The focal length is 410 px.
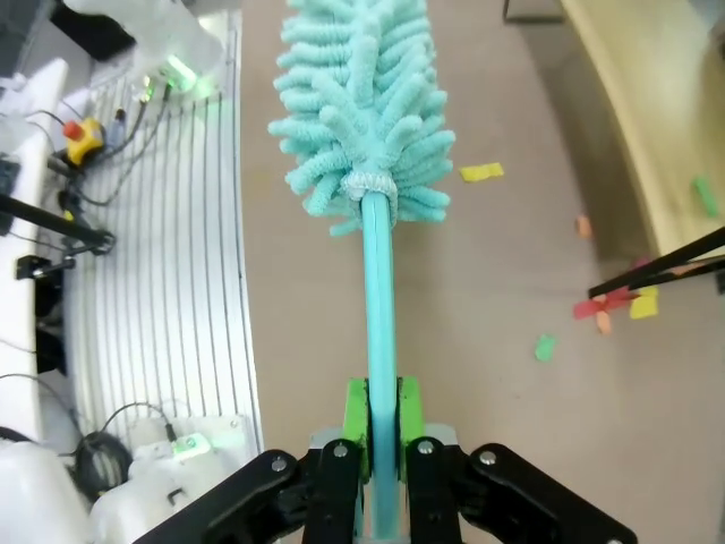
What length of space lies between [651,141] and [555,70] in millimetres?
252

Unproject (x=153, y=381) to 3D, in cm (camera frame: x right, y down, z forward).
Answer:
(-36.0, 17.5, 63.6)

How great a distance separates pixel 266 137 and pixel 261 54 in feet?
0.509

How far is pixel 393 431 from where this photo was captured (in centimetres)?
13.3

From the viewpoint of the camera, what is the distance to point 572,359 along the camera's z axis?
40.8 cm

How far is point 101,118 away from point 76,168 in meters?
0.131

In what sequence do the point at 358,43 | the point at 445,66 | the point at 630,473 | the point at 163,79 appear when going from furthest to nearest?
the point at 163,79 → the point at 445,66 → the point at 630,473 → the point at 358,43

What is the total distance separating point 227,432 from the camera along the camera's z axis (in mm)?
589

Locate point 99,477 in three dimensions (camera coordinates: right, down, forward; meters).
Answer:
(-0.512, 0.386, 0.620)

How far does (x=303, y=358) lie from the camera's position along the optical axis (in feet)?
1.506

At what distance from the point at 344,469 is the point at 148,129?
825 millimetres

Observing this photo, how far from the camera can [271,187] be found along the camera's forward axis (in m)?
0.498

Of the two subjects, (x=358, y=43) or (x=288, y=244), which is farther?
(x=288, y=244)

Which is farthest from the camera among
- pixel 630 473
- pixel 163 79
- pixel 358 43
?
pixel 163 79

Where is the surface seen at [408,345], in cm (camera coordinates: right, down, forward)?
(5.3, 7.0, 44.2)

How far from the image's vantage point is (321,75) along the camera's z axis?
0.455 feet

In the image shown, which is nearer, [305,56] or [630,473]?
[305,56]

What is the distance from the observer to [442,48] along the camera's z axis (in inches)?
19.32

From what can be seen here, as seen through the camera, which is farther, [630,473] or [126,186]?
[126,186]

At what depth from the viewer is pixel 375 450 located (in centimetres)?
13.2

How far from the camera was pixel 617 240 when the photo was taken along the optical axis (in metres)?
0.417

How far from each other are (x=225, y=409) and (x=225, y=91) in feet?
1.894

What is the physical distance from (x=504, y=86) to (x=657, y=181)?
0.271 meters
